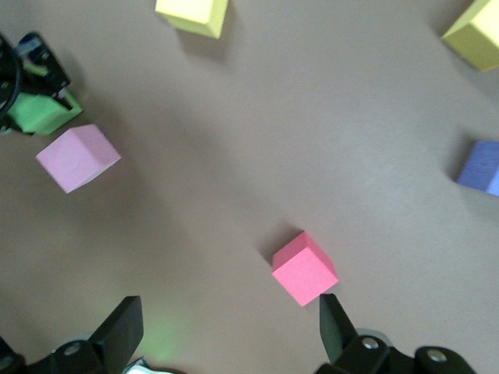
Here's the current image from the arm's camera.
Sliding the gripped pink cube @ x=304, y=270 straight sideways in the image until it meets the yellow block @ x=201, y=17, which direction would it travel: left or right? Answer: left
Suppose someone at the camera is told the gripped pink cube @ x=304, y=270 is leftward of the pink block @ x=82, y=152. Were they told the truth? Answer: no
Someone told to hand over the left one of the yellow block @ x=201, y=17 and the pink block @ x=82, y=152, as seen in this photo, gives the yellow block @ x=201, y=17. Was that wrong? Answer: yes
